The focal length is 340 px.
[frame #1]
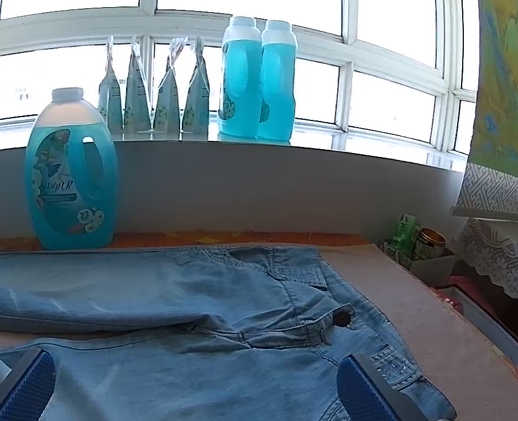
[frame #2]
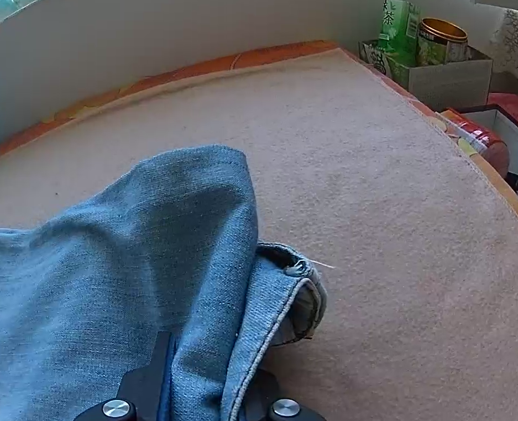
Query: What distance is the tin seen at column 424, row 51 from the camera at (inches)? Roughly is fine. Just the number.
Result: 16
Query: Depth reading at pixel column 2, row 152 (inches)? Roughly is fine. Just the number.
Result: 16
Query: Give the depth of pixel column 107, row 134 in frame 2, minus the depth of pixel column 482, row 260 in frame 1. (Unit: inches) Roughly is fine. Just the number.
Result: -21
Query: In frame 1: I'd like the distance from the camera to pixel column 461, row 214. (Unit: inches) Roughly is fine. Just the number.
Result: 33
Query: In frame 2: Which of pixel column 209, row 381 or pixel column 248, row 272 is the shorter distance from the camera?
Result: pixel column 209, row 381
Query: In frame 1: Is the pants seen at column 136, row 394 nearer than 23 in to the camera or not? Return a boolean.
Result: True
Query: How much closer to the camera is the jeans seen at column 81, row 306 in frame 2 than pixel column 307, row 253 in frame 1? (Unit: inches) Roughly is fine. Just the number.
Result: 17
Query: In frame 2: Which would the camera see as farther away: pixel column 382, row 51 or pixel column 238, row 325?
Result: pixel column 382, row 51
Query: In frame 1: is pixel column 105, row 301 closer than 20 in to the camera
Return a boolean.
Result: True
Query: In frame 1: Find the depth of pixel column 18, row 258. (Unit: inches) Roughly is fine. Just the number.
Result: 18
